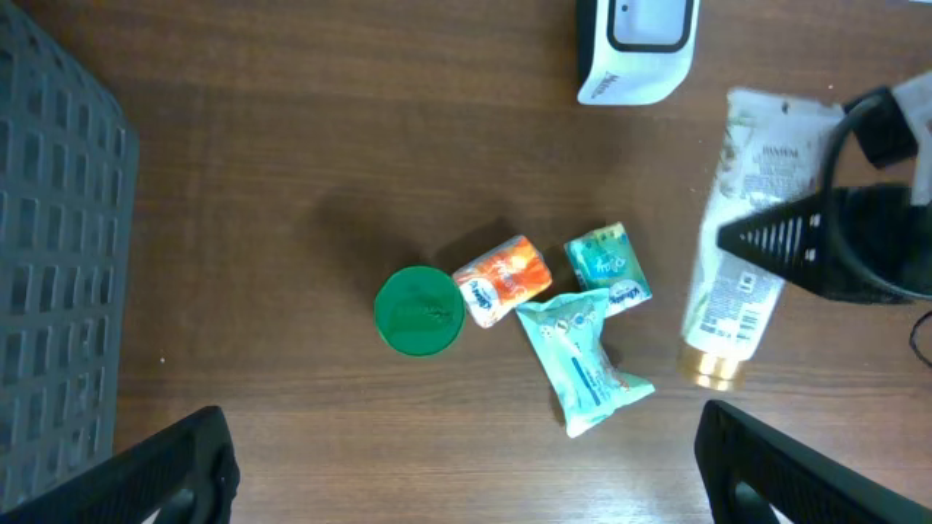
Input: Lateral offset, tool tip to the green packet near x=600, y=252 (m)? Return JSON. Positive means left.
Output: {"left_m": -0.117}
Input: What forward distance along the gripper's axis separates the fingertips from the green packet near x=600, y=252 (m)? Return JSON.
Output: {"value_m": 0.309}
